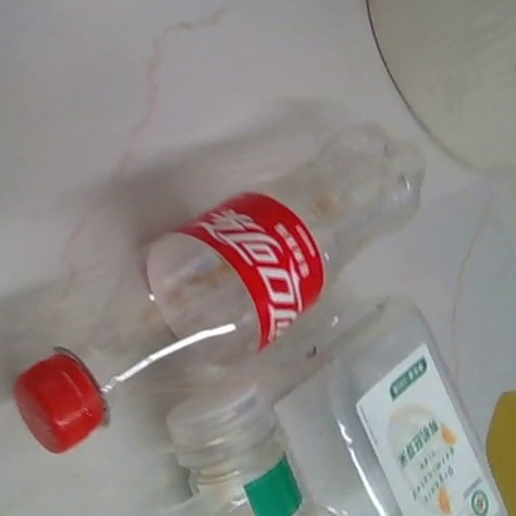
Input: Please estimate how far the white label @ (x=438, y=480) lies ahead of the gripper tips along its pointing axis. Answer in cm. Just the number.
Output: 11.3
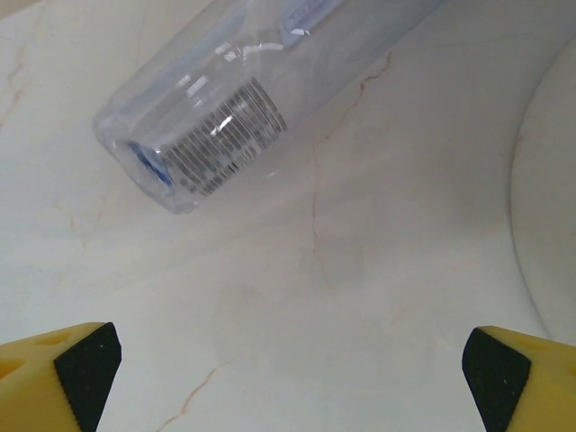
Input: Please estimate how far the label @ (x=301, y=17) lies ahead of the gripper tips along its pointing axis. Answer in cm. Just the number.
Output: 12.5
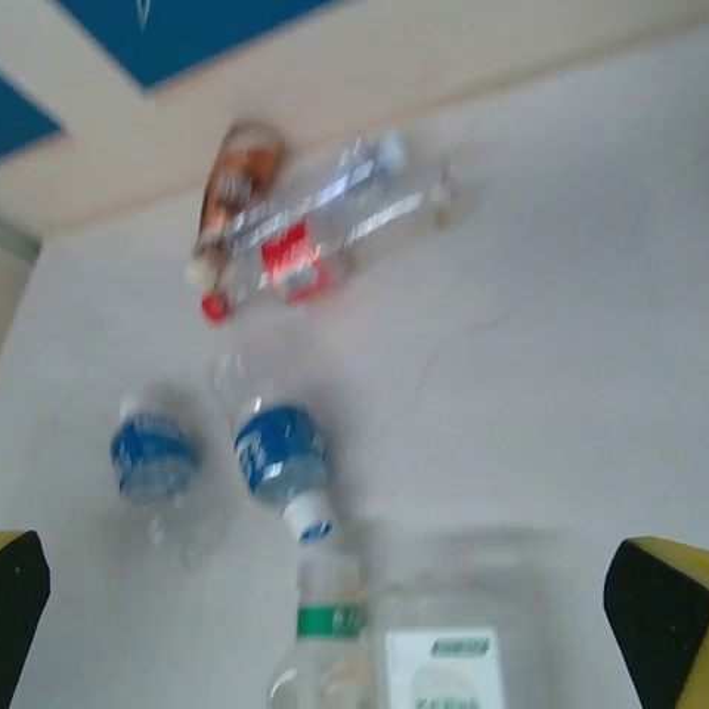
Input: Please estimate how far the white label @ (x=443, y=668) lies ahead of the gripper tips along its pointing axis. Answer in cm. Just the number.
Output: 12.1
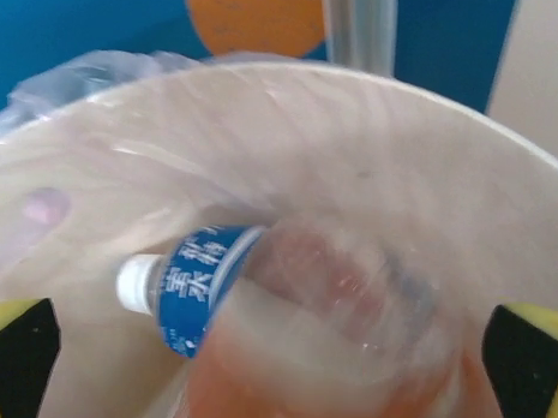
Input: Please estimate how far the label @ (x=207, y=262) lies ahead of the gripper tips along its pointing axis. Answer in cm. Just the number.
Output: 8.8
